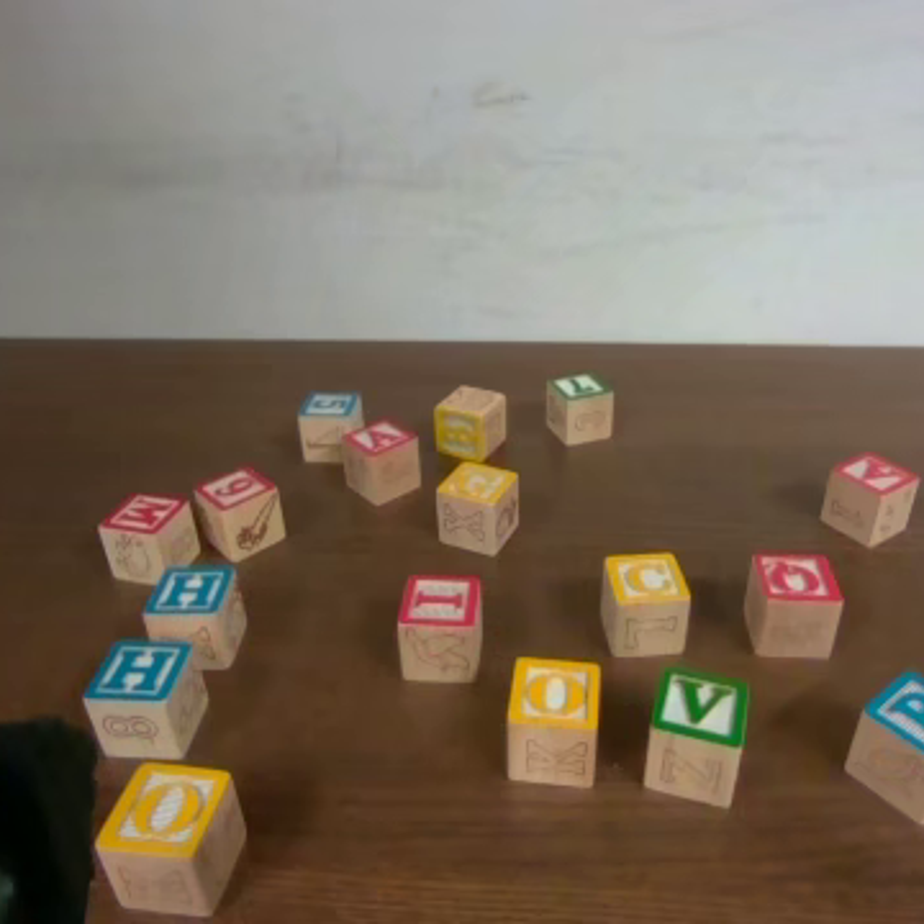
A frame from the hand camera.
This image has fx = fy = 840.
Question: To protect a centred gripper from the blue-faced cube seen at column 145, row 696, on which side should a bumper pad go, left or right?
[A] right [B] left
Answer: [B] left

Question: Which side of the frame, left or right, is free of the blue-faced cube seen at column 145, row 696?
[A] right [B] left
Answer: [A] right

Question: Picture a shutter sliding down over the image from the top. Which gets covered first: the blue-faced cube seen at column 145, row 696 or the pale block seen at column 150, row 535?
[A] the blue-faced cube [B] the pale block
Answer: [B] the pale block

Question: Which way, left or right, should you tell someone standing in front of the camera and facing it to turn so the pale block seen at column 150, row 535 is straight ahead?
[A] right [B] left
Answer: [A] right

